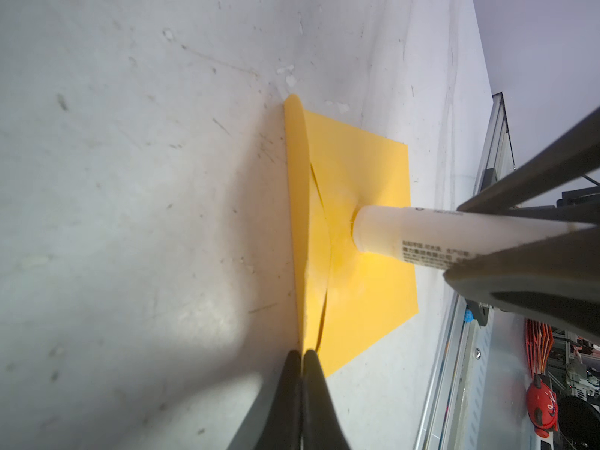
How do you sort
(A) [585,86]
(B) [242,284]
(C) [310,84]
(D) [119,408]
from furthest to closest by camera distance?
(A) [585,86] → (C) [310,84] → (B) [242,284] → (D) [119,408]

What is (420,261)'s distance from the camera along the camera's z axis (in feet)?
0.369

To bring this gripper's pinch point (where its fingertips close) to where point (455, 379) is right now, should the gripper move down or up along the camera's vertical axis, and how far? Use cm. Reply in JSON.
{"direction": "down", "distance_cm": 8.2}

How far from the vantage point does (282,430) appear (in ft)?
0.202

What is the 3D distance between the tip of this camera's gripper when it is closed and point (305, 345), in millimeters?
8

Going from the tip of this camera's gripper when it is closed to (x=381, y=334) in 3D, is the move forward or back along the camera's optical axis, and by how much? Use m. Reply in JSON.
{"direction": "forward", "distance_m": 0.047}

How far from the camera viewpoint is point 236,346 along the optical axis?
84 millimetres

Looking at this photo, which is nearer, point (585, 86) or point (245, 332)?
point (245, 332)

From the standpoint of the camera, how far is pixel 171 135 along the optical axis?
0.237 ft

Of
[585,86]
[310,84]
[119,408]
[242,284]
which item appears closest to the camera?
[119,408]

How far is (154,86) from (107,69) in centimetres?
1.0

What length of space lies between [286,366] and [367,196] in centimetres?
8.9

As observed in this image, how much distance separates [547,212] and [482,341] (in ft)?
0.851

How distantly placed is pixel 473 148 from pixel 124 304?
380mm

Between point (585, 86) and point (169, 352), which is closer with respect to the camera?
point (169, 352)

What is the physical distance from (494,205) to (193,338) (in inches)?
4.64

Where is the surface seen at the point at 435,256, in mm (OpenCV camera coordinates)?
(58, 13, 107)

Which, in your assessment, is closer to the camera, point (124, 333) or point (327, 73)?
point (124, 333)

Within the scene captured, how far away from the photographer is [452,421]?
21.5 cm

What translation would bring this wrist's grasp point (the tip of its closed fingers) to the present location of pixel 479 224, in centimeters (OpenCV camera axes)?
(6.8, -4.9, 0.1)

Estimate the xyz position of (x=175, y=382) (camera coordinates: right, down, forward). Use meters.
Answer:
(-0.035, 0.041, 0.072)

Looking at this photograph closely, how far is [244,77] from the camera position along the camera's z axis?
0.294 feet

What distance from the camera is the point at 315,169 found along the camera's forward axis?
11.1cm

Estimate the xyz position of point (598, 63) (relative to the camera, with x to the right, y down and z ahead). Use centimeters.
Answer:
(44.8, -22.6, 36.7)

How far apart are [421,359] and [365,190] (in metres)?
0.126

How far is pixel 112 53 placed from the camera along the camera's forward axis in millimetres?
64

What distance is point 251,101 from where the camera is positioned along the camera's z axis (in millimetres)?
91
